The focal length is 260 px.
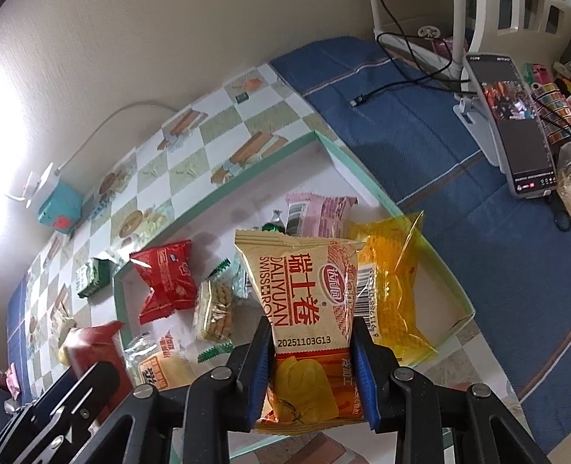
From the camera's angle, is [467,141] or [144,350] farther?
[467,141]

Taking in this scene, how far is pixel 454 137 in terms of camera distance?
24.4 cm

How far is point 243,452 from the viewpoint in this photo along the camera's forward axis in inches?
5.78

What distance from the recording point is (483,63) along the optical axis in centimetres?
17.5

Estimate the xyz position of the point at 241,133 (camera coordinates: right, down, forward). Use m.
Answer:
(-0.063, -0.136, 0.343)

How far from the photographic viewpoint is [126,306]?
0.262 m

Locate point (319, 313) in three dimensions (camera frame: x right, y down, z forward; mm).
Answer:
(13, 33, 103)

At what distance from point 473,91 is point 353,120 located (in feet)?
0.580

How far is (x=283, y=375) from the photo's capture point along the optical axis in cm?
9.3

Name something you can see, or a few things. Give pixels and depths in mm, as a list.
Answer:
- yellow pack [390,278]: 155 mm
- box [219,194]: 272 mm

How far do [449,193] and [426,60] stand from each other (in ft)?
0.947

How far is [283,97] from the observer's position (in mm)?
354

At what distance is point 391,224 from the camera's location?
180 mm

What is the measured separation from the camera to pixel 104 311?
294 mm

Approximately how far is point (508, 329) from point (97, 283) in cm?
47.5

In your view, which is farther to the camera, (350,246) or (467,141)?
(467,141)

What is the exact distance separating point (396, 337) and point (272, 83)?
0.401 m
